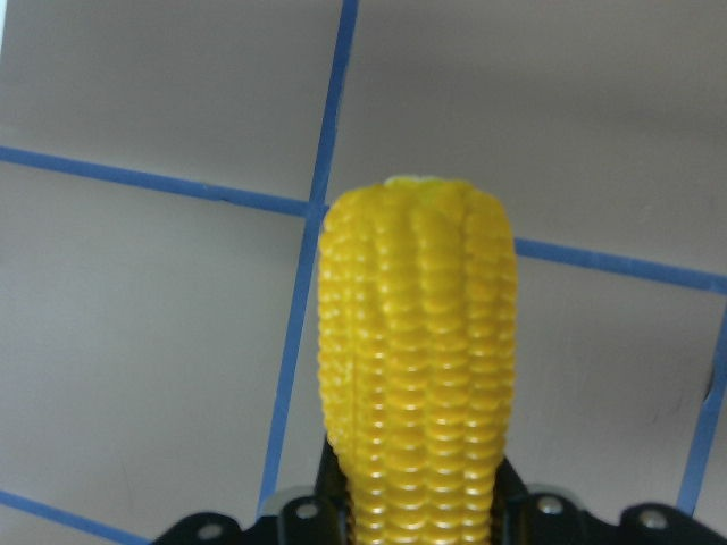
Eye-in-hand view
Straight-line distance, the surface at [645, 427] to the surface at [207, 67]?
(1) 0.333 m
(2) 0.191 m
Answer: 1
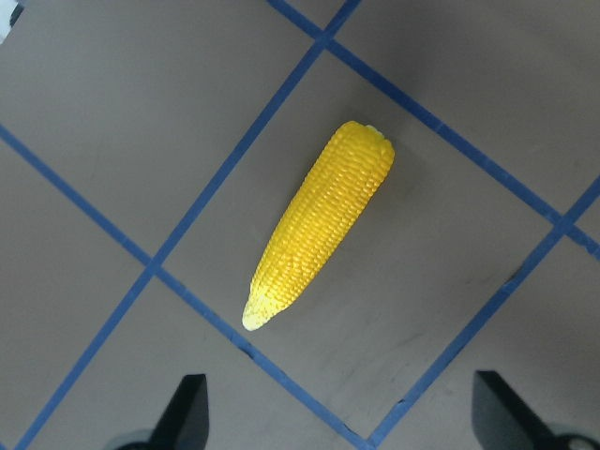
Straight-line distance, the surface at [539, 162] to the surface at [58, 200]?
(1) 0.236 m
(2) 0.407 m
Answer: 2
